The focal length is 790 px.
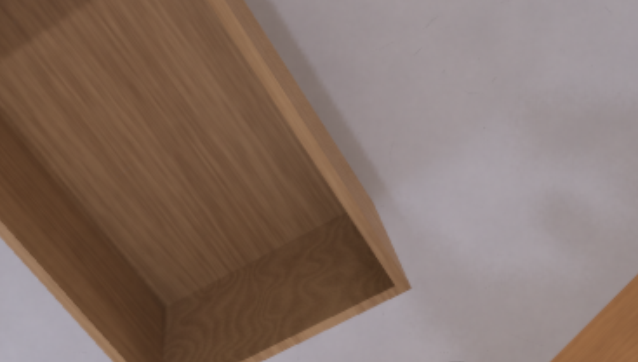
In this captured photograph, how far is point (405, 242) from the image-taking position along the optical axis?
46.3cm

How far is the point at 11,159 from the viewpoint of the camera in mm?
367

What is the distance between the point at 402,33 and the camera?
39.9 centimetres

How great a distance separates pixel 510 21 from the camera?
1.332ft

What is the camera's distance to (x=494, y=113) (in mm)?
431

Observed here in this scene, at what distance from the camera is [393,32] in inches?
15.66

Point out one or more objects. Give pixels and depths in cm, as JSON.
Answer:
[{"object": "bin", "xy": [134, 134], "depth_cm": 39.7}]
